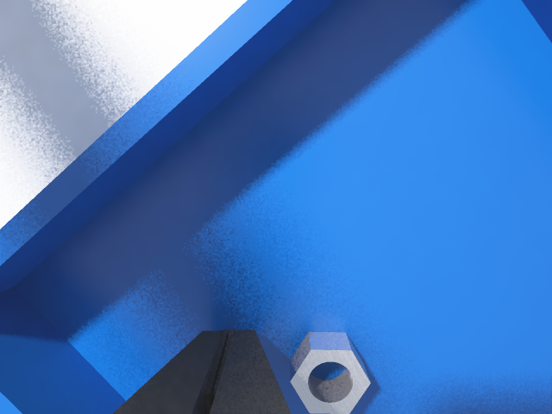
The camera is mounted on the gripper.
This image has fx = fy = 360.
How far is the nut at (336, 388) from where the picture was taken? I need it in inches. 6 inches.
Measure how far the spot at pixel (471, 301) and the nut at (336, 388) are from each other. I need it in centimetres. 6 centimetres.
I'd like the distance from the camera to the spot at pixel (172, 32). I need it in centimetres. 13 centimetres.
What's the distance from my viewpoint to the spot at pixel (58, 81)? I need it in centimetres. 14 centimetres.
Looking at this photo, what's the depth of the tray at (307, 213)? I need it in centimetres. 14 centimetres.
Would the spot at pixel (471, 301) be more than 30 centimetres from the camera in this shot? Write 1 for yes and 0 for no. 0
